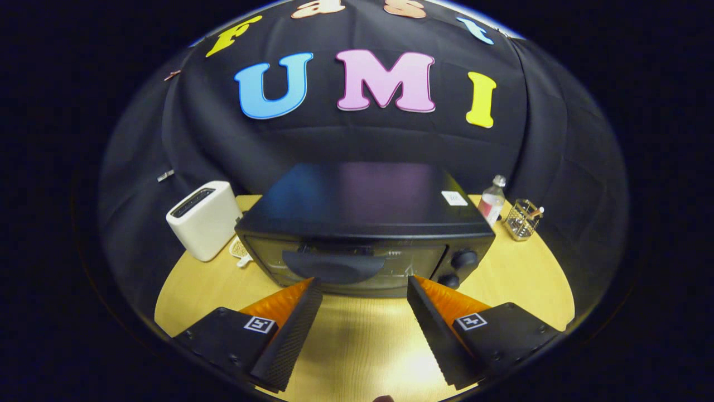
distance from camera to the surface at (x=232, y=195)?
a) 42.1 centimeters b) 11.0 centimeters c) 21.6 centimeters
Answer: a
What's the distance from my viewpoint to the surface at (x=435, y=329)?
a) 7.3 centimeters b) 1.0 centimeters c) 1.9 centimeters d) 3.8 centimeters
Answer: a
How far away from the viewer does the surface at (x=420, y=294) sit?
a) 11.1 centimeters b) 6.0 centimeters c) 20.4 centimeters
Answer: a
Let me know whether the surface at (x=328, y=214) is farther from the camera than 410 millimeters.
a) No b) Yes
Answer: a
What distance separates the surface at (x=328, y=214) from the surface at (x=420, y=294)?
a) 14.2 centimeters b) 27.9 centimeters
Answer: a
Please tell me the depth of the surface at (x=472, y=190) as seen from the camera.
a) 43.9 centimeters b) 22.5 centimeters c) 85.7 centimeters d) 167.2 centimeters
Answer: c
